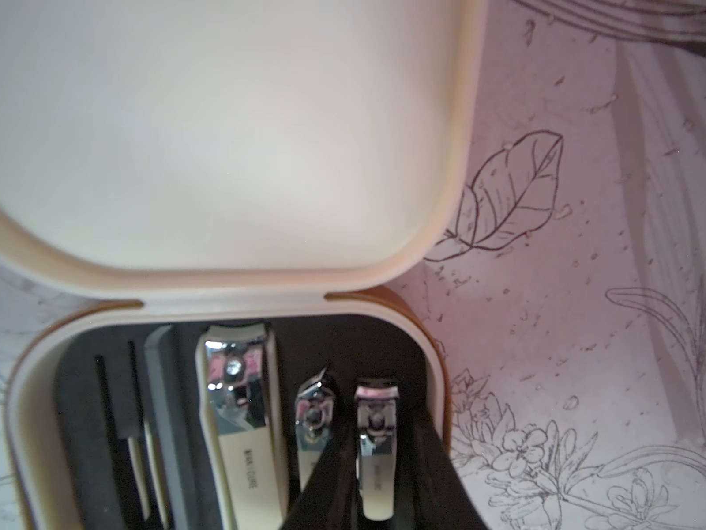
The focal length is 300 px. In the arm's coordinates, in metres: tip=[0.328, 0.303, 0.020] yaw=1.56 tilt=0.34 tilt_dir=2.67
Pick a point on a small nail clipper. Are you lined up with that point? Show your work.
Small nail clipper: at (376, 452)
Spot straight below the gripper: (384, 428)
Error right in the picture ~ -0.004 m
Error up in the picture ~ 0.001 m
Picture right, in the arm's axes = (cos(yaw), sin(yaw)) = (cos(1.56), sin(1.56)) = (0.011, 1.000)
Picture up, in the arm's axes = (-sin(yaw), cos(yaw)) = (-1.000, 0.011)
Move = error right * picture right + error up * picture up = -0.004 * (0.011, 1.000) + 0.001 * (-1.000, 0.011) = (-0.001, -0.004) m
New position = tip + move = (0.328, 0.303) + (-0.001, -0.004) = (0.327, 0.299) m
Length of the move = sqrt((-0.001)**2 + (-0.004)**2) = 0.004 m
Lined up (within 0.02 m)? 0.004 < 0.02, so yes
